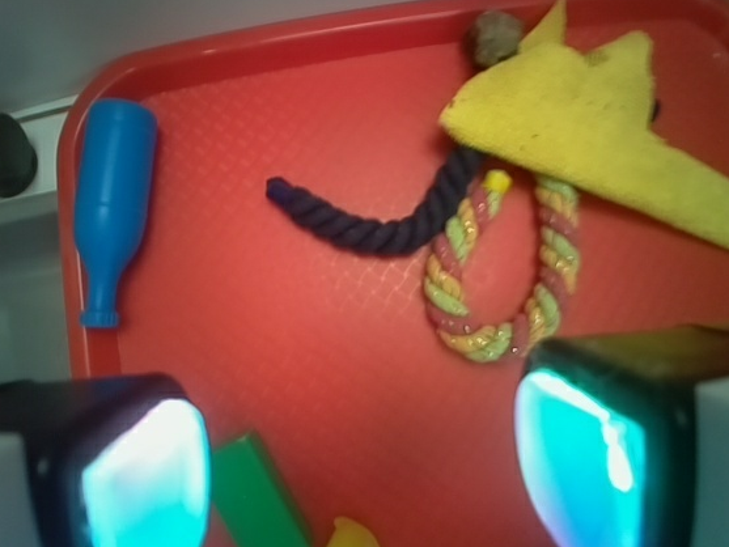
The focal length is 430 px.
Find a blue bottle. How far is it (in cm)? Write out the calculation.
Location: (119, 139)
Endpoints: (96, 326), (123, 101)
Apparent span = sqrt((123 - 96)^2 + (326 - 101)^2) = 227 px
Real span ≈ 11.2 cm
Distance from the camera = focal length * real span / apparent span = 430 * 11.2 / 227 = 21.2 cm
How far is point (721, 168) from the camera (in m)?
0.221
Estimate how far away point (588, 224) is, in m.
0.221
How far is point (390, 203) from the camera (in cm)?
22.5
